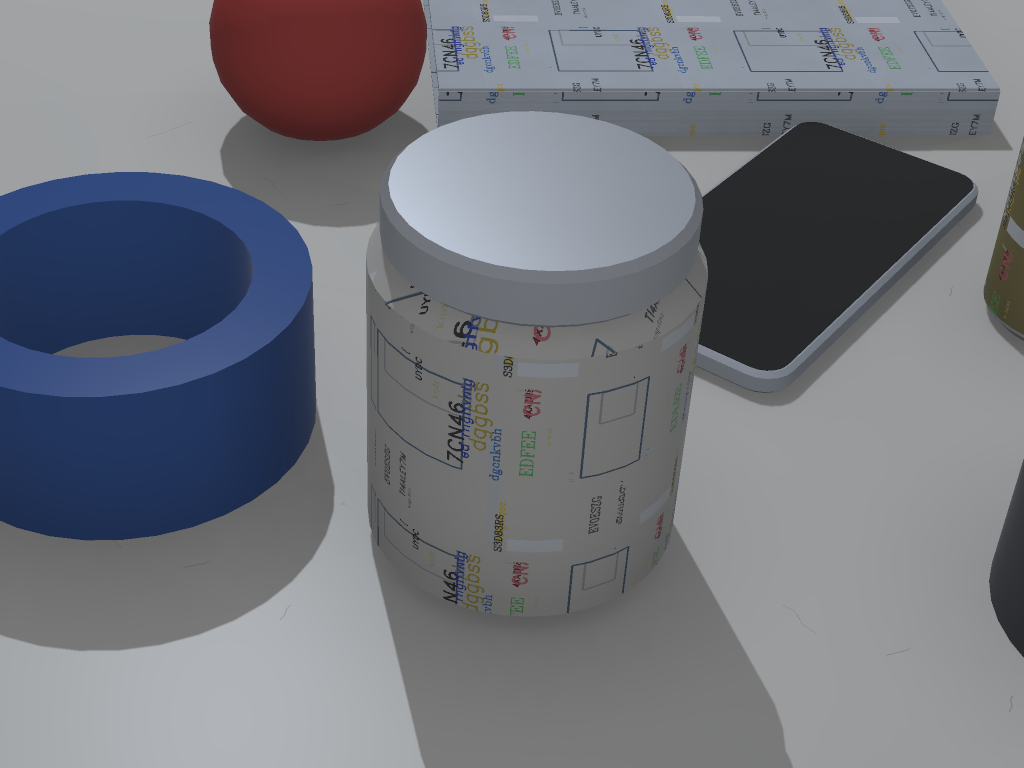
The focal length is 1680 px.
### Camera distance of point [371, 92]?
23 inches

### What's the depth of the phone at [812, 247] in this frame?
22 inches

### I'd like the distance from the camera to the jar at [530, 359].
15 inches

